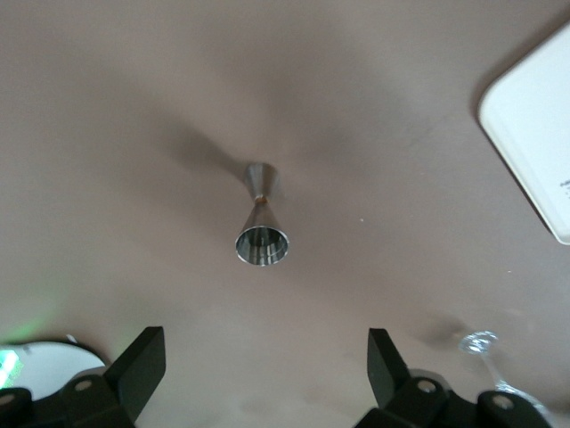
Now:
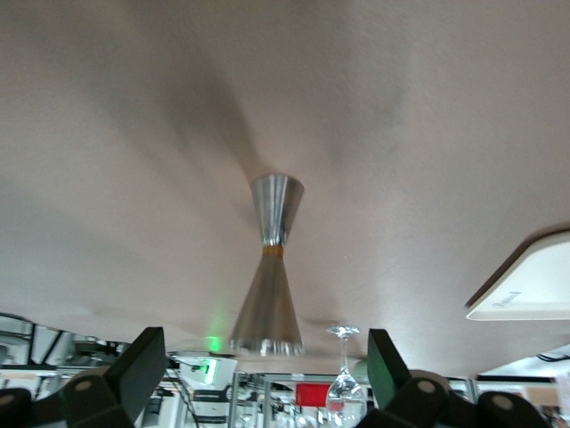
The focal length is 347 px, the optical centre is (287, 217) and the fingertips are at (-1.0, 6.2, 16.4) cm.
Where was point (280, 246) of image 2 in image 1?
[265, 198]
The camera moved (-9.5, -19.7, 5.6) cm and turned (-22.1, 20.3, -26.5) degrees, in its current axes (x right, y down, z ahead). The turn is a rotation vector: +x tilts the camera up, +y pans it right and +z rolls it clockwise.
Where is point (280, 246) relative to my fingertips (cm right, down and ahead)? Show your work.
Same point in image 1: (265, 198)
Lens distortion: small
With the camera's turn undone = (265, 198) rotated by (22.1, -20.3, 26.5) degrees = (175, 6)
Parallax in y = 6 − 246 = -240 px
Pixels from centre = 6 − 217 = -211 px
Depth = (focal length × move down − pixels from centre × move ahead) ÷ parallax = (347 × (-19.7) − (-211) × 5.6) ÷ (-240) = (-6835.9 − (-1181.6)) ÷ (-240) = -5654.3 ÷ (-240) = 23.6 cm
Right of the camera = (x − centre x) × depth ÷ focal length = (280 − 287) × 23.6 ÷ 347 = -0.5 cm
Down from the camera = (y − centre y) × depth ÷ focal length = (246 − 217) × 23.6 ÷ 347 = 2.0 cm
From the fingertips = (right, down, depth) − fingertips = (-0.5, 2.0, 23.6) − (-1.0, 6.2, 16.4) = (0.5, -4.2, 7.2) cm
Would the fingertips close on that exact spot? no
